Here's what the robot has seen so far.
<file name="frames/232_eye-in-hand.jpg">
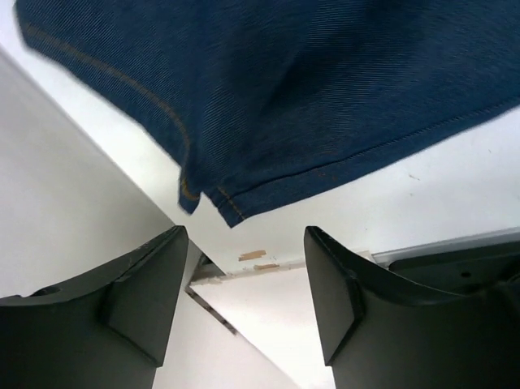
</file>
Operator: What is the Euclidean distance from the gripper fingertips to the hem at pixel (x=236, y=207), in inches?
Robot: 3.3 inches
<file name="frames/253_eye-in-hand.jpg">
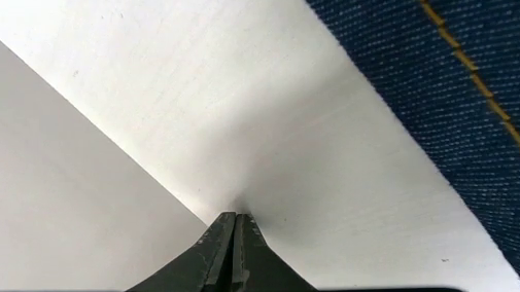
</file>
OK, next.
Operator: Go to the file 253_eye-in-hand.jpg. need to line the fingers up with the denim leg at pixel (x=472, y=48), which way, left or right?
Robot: right
